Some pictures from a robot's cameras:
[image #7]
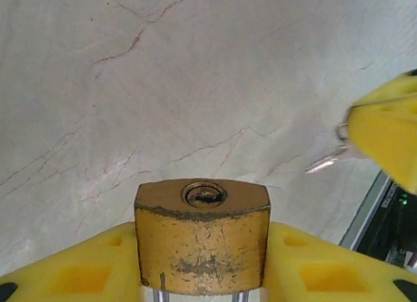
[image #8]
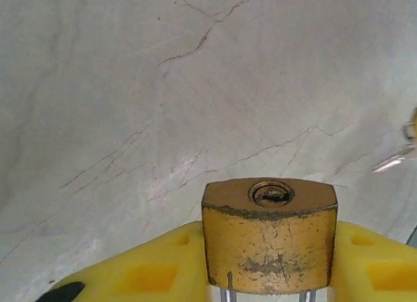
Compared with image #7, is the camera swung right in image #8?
no

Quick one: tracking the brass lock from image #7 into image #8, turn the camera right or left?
right

